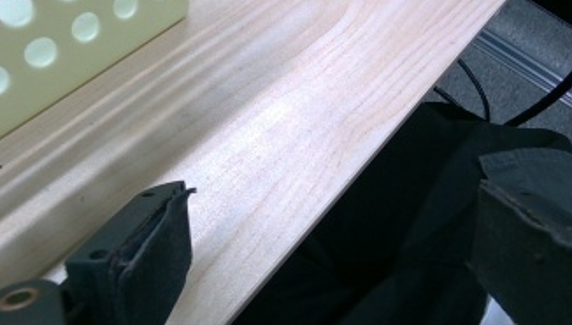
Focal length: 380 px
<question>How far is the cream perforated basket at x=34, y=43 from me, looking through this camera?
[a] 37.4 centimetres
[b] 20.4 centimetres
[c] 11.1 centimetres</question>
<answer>c</answer>
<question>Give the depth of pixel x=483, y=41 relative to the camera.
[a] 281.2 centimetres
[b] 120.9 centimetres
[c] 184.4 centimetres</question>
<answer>b</answer>
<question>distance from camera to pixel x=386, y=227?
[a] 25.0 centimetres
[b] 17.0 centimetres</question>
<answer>a</answer>
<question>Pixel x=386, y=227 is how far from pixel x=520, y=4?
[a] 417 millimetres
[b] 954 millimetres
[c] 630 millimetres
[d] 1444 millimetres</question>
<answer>d</answer>
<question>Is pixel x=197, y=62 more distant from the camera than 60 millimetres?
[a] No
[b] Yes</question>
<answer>b</answer>
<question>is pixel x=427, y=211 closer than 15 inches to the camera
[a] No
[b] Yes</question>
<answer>b</answer>
